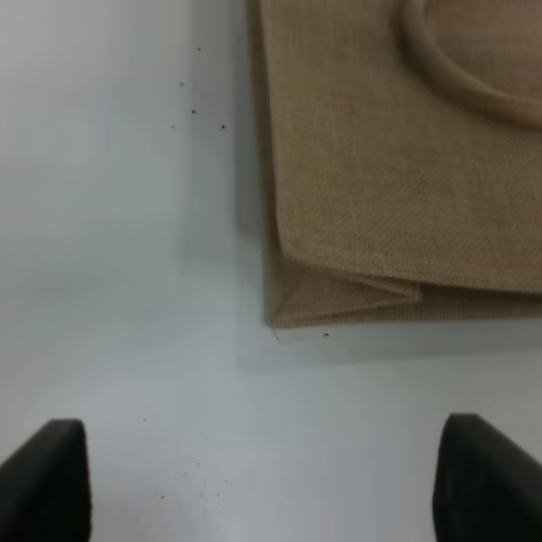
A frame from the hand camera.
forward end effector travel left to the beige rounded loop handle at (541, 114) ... 27.6 centimetres
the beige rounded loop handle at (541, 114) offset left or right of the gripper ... right by 15.0 centimetres
